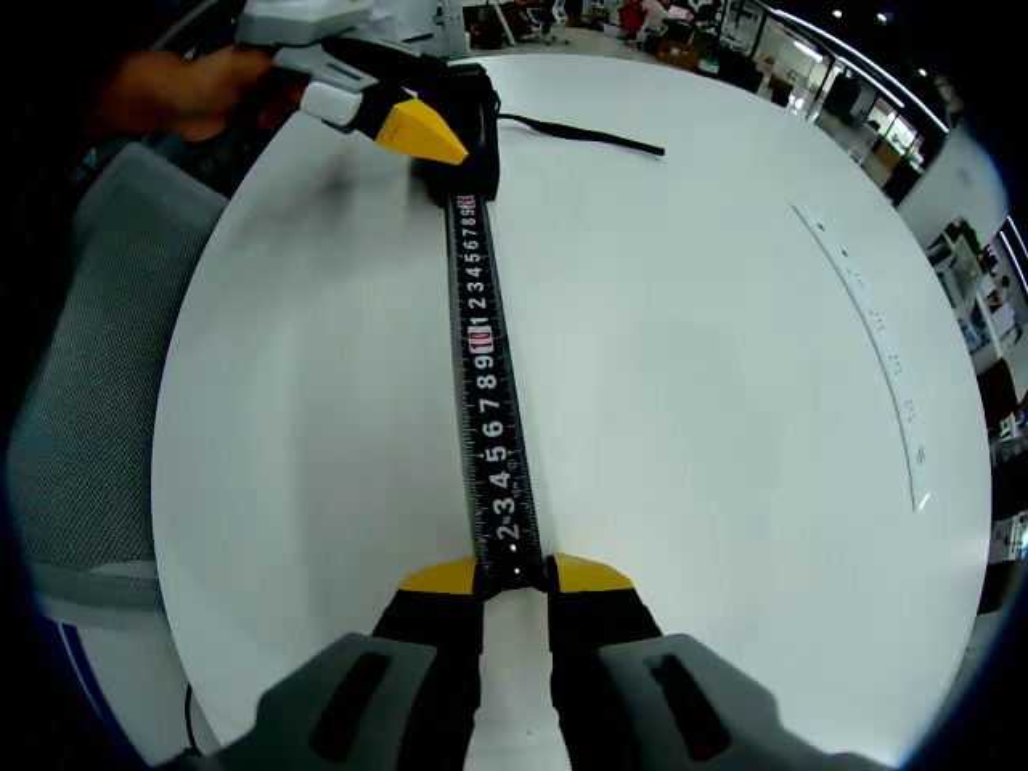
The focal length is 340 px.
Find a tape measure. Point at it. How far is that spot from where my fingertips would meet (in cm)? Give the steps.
Where the fingertips would meet: pixel (528, 552), depth ≈ 12.5 cm
Tape measure: pixel (501, 506), depth ≈ 11.4 cm
Ahead = object depth - fingertip depth = 11.4 - 12.5 = -1.1 cm
Right of the fingertips ≈ -1.0 cm
Down from the fingertips ≈ -2.4 cm
Distance = √(ahead² + right² + down²) = √((-1.1)² + (-1.0)² + (-2.4)²) = 2.8 cm
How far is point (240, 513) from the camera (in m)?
0.128
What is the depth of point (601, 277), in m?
0.169
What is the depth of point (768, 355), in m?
0.154
